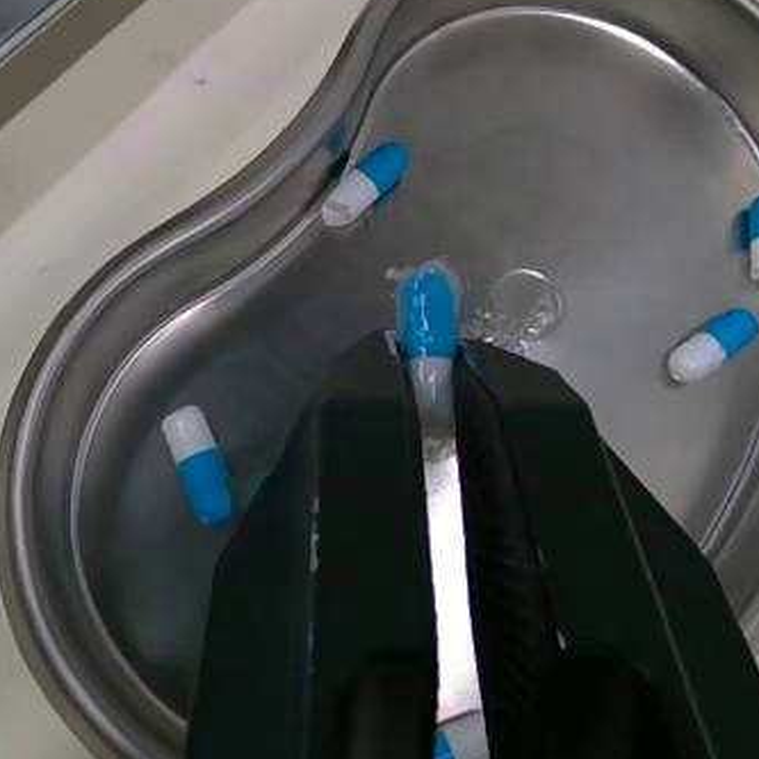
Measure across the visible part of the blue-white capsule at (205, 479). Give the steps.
Actual size: about 2.1 cm
Edges: (180, 408), (221, 522)
Size in the image = sqrt((221 - 180)^2 + (522 - 408)^2) = 121 px
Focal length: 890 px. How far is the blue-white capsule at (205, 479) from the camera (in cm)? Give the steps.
Distance = focal length * actual size / size in the image = 890 * 2.1 / 121 = 15.4 cm
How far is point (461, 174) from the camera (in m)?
0.18
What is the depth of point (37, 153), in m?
0.17
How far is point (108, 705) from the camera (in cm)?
12.1
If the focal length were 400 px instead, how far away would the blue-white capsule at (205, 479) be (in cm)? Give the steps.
Distance = focal length * actual size / size in the image = 400 * 2.1 / 121 = 6.9 cm
